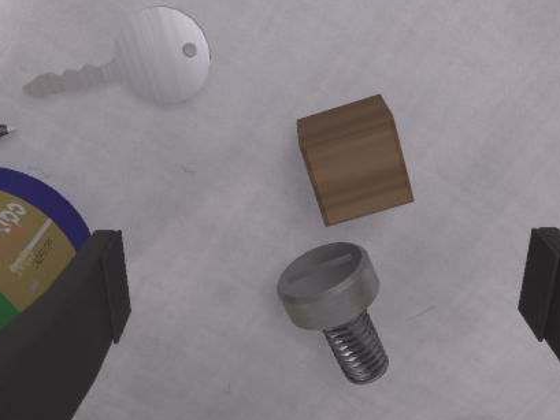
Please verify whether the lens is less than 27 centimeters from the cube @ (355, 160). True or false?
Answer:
true
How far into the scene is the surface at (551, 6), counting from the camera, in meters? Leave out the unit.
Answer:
0.17
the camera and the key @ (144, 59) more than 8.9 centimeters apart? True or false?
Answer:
true
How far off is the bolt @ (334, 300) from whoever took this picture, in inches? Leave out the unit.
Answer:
7
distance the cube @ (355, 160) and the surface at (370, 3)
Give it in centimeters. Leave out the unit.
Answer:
4
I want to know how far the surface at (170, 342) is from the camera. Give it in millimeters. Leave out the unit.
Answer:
219
